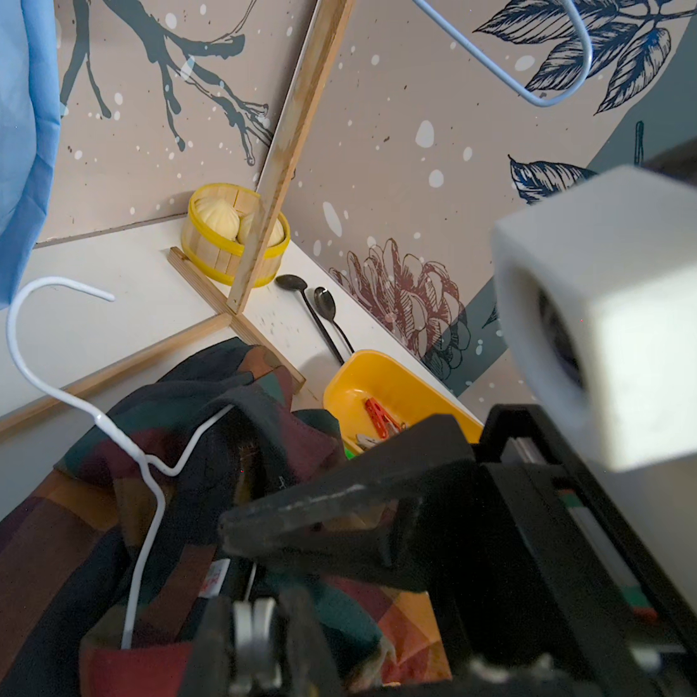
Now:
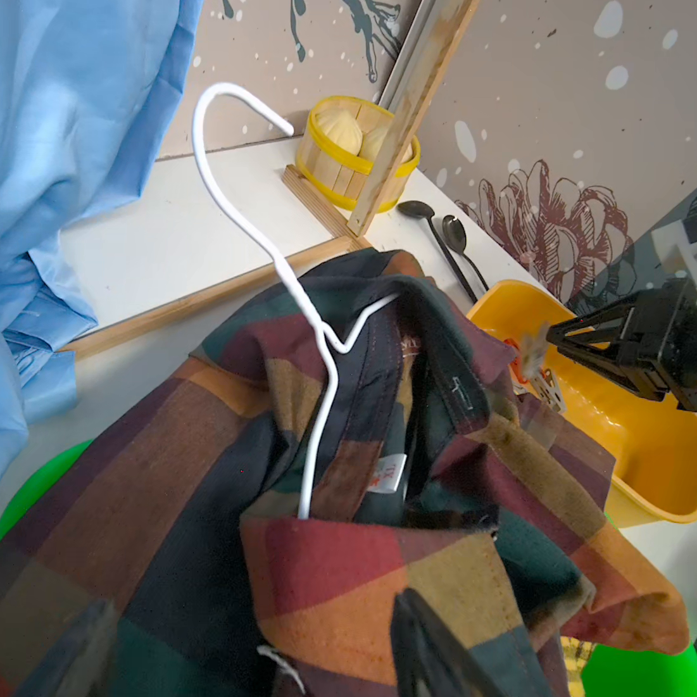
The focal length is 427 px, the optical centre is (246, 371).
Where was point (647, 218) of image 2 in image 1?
[471, 288]
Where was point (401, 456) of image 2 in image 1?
[226, 561]
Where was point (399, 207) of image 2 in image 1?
[277, 281]
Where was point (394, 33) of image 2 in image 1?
[265, 126]
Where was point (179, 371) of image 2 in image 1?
[39, 489]
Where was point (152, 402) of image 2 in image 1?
[10, 525]
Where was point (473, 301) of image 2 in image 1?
[340, 364]
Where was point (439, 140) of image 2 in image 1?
[311, 217]
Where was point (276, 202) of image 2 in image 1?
[163, 282]
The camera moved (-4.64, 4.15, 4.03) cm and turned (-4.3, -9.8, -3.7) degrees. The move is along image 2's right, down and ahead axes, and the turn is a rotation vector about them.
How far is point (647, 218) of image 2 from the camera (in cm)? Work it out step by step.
Same point in image 1: (471, 288)
Lens distortion: small, but non-square pixels can throw off triangulation
Depth by eye ≈ 54.4 cm
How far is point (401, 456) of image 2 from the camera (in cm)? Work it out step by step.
Same point in image 1: (226, 561)
Lens distortion: small, but non-square pixels can throw off triangulation
Depth by eye ≈ 19.1 cm
